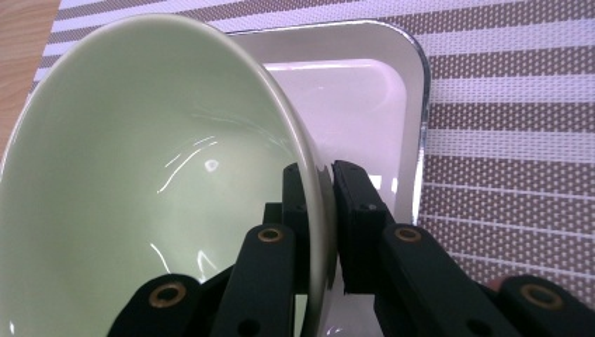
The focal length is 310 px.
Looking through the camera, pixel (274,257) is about 66 mm away.
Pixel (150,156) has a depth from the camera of 158 mm.
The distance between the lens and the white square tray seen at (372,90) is 132 mm.
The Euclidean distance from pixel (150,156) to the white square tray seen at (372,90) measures 115 mm.
